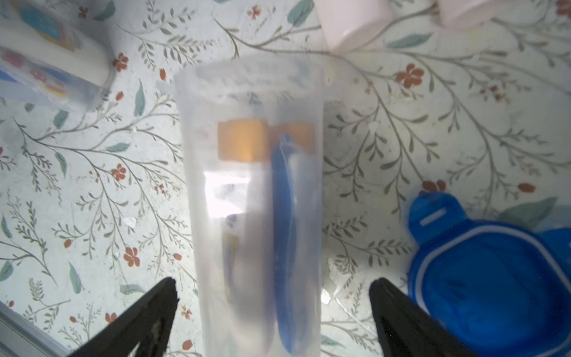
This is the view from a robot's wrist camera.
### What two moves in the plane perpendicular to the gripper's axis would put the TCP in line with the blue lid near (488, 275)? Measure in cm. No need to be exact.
13 right; 2 down

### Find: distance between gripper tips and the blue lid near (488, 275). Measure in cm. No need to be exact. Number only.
14

